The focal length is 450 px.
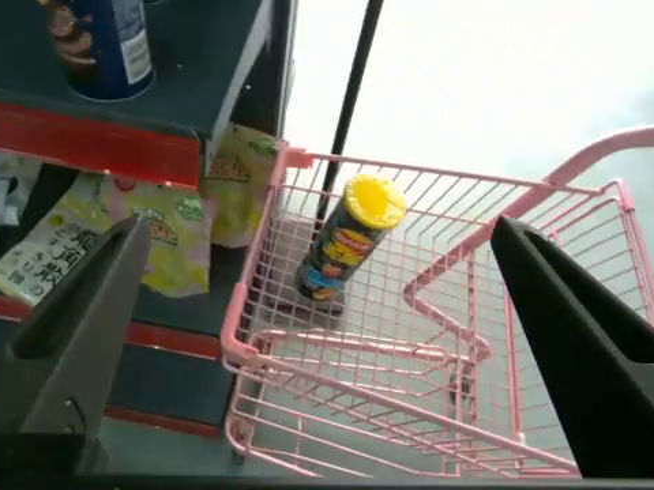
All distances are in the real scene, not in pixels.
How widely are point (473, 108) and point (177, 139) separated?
1877 millimetres

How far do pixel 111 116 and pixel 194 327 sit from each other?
16.82 inches

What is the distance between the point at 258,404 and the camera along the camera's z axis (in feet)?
3.47

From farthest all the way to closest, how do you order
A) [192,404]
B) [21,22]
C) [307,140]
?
[307,140] → [192,404] → [21,22]

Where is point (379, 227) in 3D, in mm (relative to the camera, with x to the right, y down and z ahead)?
(53, -17, 478)

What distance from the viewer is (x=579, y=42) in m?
2.36

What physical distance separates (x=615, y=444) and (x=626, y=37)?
2.98 metres

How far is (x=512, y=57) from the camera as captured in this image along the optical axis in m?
2.20

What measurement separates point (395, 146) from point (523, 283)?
173.5 cm

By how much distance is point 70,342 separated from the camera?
0.07 metres

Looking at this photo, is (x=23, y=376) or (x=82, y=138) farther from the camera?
(x=82, y=138)

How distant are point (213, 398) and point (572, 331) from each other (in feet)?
3.32

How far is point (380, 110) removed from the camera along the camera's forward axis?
1869 mm

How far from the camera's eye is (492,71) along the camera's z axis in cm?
213.0

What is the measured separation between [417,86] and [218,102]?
1.80 metres

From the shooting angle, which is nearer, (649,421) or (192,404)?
(649,421)

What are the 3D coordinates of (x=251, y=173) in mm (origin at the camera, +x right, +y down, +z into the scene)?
(-117, -109, 681)

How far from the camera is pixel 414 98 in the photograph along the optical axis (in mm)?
1944

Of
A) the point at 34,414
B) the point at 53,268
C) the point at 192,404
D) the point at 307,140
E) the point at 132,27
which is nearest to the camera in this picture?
the point at 34,414

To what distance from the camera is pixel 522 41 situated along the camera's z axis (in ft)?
7.50

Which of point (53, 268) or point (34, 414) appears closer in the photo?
point (34, 414)

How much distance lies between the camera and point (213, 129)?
12.79 inches

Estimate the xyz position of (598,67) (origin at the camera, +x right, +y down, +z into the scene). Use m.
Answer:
(1.281, -0.846, 2.274)
